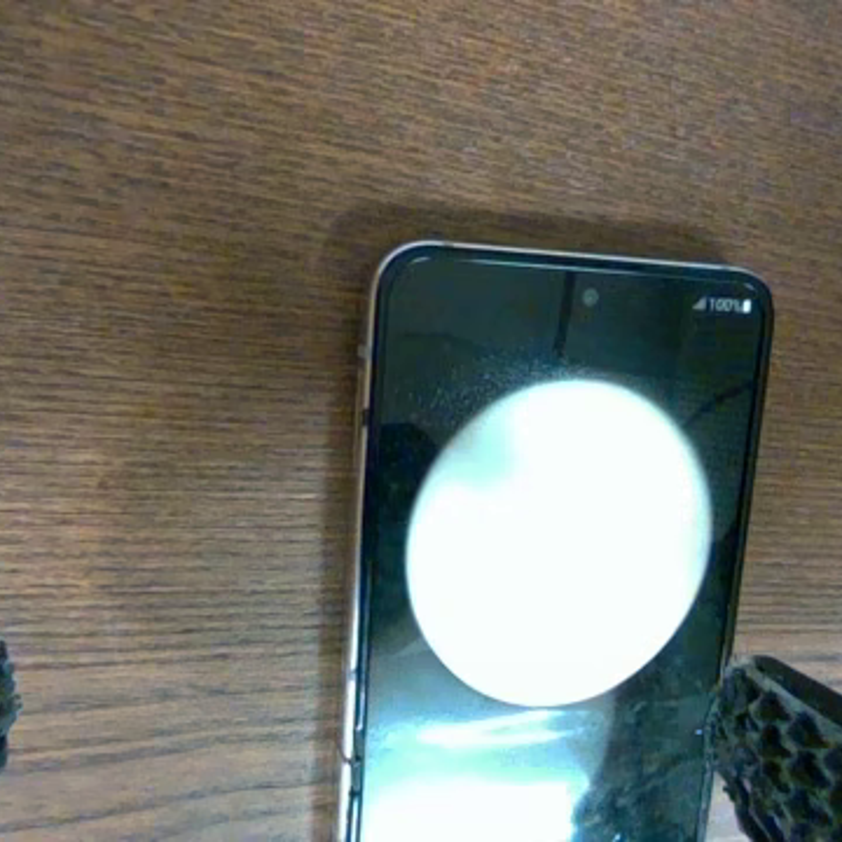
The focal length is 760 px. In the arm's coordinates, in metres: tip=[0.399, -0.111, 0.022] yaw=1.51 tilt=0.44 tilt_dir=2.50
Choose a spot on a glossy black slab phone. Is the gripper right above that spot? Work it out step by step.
Glossy black slab phone: at (497, 319)
Going straight down, the gripper lands at: (325, 607)
Offset right in the picture ≈ 0.026 m
Offset up in the picture ≈ 0.048 m
Picture right, in the arm's axes = (cos(yaw), sin(yaw)) = (cos(1.51), sin(1.51)) = (0.061, 0.998)
Picture up, in the arm's axes = (-sin(yaw), cos(yaw)) = (-0.998, 0.061)
Move = offset right × picture right + offset up × picture up = 0.026 × (0.061, 0.998) + 0.048 × (-0.998, 0.061) = (-0.046, 0.029) m
New position = tip + move = (0.399, -0.111) + (-0.046, 0.029) = (0.353, -0.082) m
Distance to move = √((-0.046)² + 0.029²) = 0.054 m
Lined up (within 0.02 m)? 0.054 ≥ 0.02, so no
